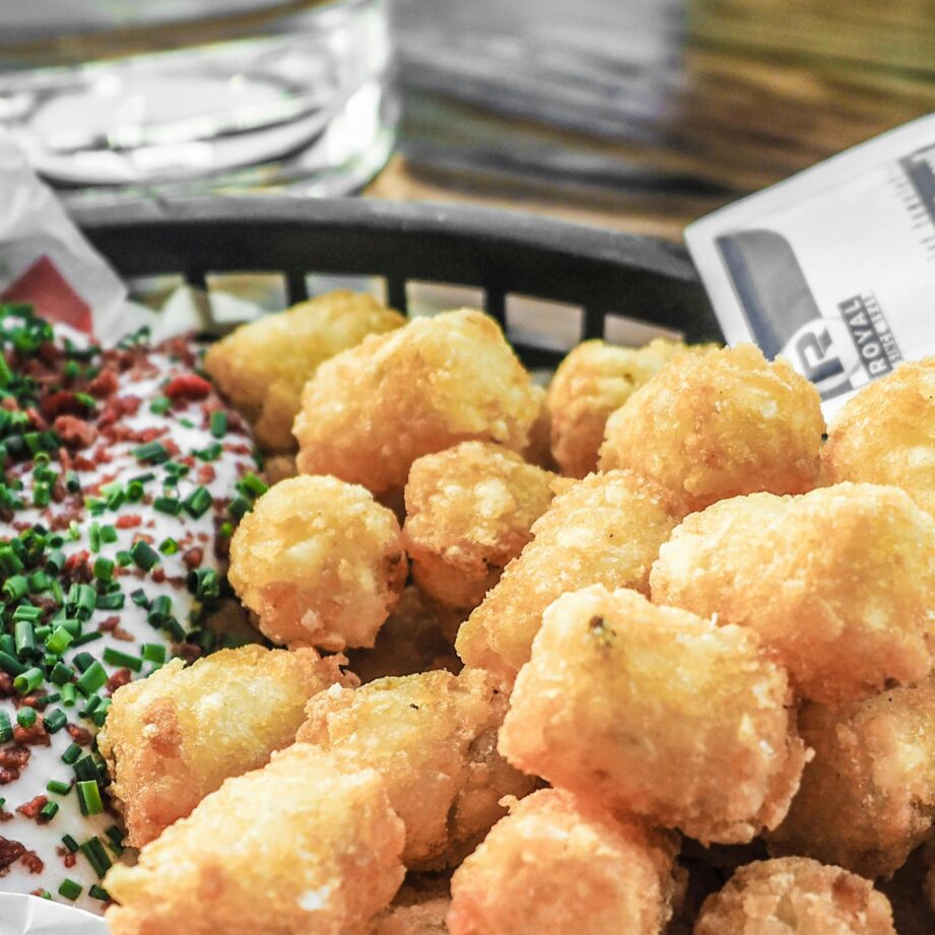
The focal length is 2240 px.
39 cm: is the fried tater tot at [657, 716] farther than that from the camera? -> No.
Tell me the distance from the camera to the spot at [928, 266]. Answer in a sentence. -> Seen from the camera, the spot at [928, 266] lies at a depth of 32.5 cm.
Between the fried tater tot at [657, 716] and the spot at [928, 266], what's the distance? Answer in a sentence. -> The straight-line distance between the fried tater tot at [657, 716] and the spot at [928, 266] is 10.8 cm.
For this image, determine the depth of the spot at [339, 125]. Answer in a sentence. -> The estimated depth of the spot at [339, 125] from the camera is 45.2 cm.
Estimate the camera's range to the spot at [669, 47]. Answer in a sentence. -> The spot at [669, 47] is at a depth of 48.7 cm.
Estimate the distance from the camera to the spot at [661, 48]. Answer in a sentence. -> Measured from the camera, the spot at [661, 48] is 48.7 cm away.
